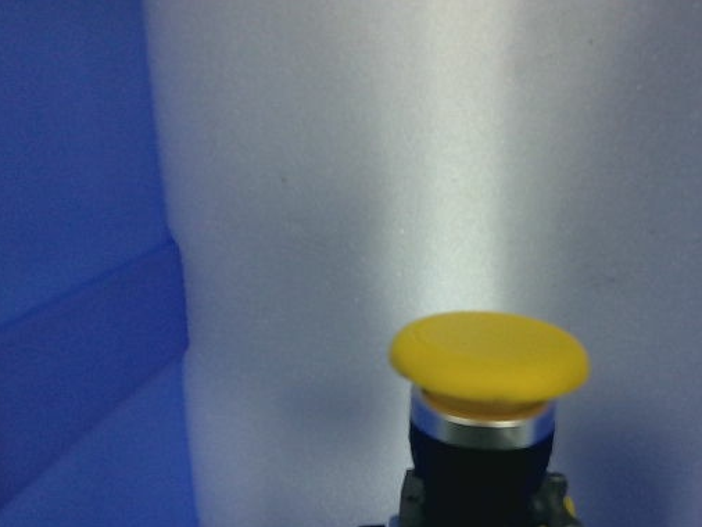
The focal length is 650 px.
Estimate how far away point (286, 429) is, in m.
0.20
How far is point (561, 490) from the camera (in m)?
0.15
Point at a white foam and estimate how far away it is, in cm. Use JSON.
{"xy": [579, 165], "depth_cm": 17.5}
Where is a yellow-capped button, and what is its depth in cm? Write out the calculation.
Pixel: (480, 362)
Edge pixels: (391, 364), (588, 364)
Span in the image = 588 - 391 = 197 px
True span ≈ 4.2 cm
Distance from the camera = focal length × true span / span in the image = 650 × 4.2 / 197 = 13.9 cm
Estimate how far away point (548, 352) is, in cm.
13.4
